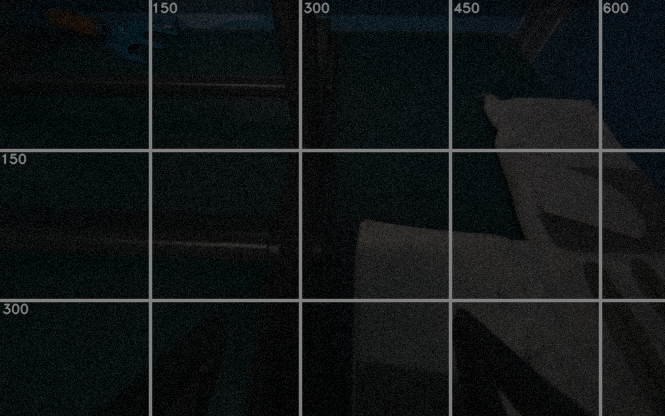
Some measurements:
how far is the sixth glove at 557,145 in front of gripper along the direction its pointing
Around 16.3 cm to go.
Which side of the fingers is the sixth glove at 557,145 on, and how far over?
Roughly 21.9 cm right.
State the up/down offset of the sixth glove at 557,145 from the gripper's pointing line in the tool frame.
You need 2.7 cm up.
